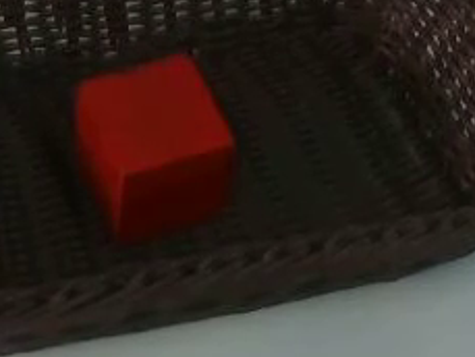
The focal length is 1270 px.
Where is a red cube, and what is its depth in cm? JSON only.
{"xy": [154, 135], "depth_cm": 49.3}
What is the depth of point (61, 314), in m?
0.447
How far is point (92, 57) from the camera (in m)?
0.585
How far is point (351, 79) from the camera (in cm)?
59.0
